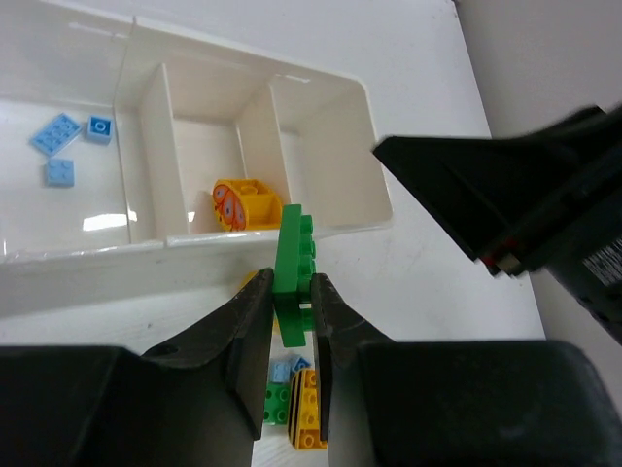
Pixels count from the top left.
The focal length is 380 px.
### How far away does the brick at (293, 264) sit from the point where this was shot? Use mm.
Looks like 148 mm.

### What distance is the tray at (326, 88) from the camera at? Use mm.
Estimated at 339 mm.

### I want to know how far the surface at (142, 291) is from the camera. Use mm.
Approximately 284 mm.

